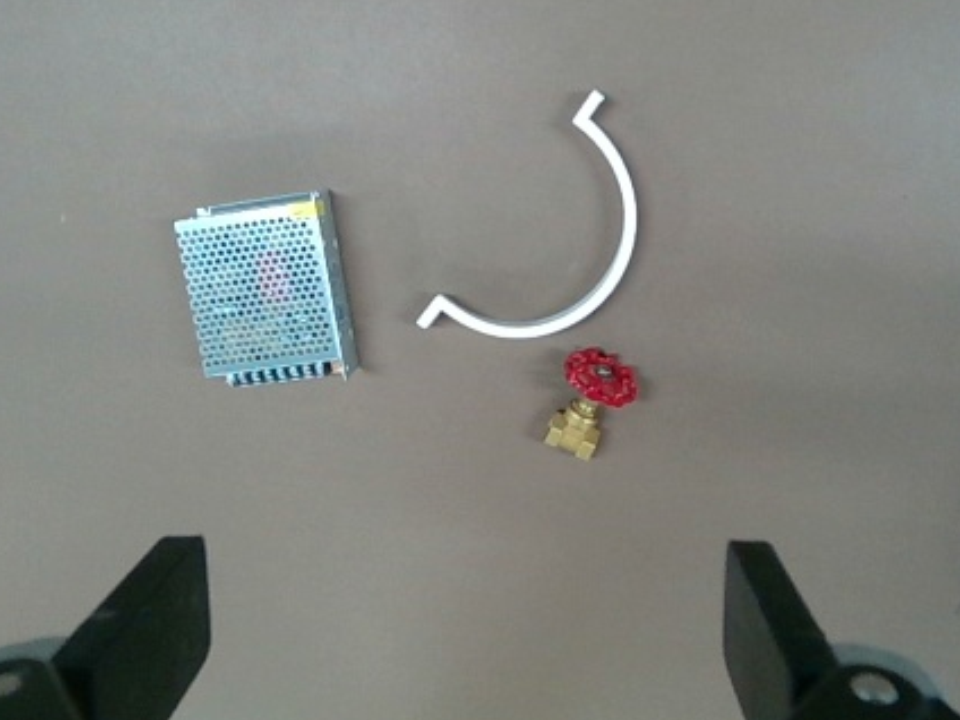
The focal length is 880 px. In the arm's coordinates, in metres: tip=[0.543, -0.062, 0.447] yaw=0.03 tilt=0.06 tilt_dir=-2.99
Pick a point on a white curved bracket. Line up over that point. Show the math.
White curved bracket: pixel (592, 302)
Spot straight below the gripper: (548, 283)
Offset right in the picture ~ 0.031 m
Offset up in the picture ~ -0.011 m
Picture right, in the arm's axes = (cos(yaw), sin(yaw)) = (cos(0.03), sin(0.03)) = (1.000, 0.030)
Picture up, in the arm's axes = (-sin(yaw), cos(yaw)) = (-0.030, 1.000)
Move = offset right * picture right + offset up * picture up = 0.031 * (1.000, 0.030) + (-0.011) * (-0.030, 1.000) = (0.031, -0.010) m
Goal = tip + move = (0.543, -0.062) + (0.031, -0.010) = (0.574, -0.072) m
Length of the move = sqrt(0.031**2 + (-0.010)**2) = 0.033 m
Lined up to begin with (within 0.02 m)? 0.033 >= 0.02, so no
